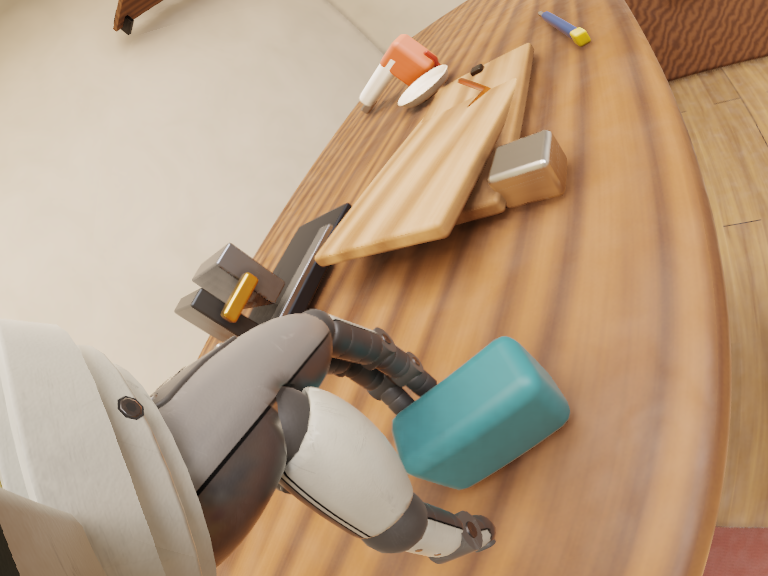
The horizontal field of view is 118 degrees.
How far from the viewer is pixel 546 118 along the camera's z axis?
29.2cm

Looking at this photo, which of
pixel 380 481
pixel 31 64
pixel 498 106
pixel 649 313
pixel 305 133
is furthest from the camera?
pixel 305 133

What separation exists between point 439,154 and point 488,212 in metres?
0.09

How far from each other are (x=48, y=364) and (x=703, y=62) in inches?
76.62

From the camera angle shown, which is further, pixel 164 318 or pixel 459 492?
pixel 164 318

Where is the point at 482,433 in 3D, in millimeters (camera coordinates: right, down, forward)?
(37, 55, 130)

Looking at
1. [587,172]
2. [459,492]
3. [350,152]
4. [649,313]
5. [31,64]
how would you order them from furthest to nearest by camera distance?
1. [31,64]
2. [350,152]
3. [587,172]
4. [459,492]
5. [649,313]

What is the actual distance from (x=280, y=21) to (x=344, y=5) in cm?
55.8

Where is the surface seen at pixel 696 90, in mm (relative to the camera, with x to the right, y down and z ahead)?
(1308, -827, 1004)

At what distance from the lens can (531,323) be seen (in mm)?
195

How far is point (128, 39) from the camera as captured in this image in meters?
1.21

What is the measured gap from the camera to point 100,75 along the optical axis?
113.8cm

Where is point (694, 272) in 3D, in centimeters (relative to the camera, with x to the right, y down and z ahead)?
(14.9, -0.7, 13.4)

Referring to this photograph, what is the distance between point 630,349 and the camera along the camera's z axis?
14.4cm

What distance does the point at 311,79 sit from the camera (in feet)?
6.28

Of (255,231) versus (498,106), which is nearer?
(498,106)

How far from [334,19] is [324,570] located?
2.79m

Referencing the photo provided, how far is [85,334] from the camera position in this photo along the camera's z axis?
109.6 centimetres

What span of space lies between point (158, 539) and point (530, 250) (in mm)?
235

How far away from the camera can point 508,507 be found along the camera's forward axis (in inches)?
5.62

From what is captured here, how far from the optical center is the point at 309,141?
187.2 cm

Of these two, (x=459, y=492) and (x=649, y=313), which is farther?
(x=459, y=492)

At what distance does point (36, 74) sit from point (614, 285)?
6.713ft
